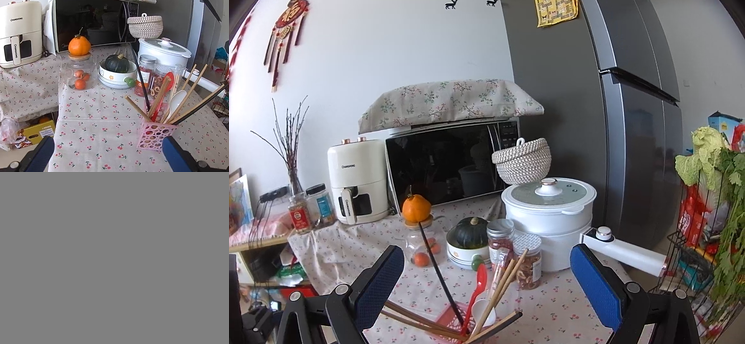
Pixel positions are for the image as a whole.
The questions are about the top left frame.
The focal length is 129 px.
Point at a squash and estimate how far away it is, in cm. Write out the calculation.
Position in the image: (116, 64)
Opposite edges: (104, 63), (129, 63)
Size in pixels = 129 - 104 = 25 px
Physical size ≈ 9.5 cm
Depth = focal length · physical size / size in pixels = 129 · 9.5 / 25 = 49.0 cm
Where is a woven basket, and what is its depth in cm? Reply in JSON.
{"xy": [145, 25], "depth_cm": 45.5}
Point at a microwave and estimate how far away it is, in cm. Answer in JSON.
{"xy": [92, 23], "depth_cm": 49.9}
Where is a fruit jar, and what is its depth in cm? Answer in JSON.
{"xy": [80, 75], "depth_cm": 47.6}
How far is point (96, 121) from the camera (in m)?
0.362
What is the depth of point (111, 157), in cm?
27.9
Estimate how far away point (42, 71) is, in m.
0.522
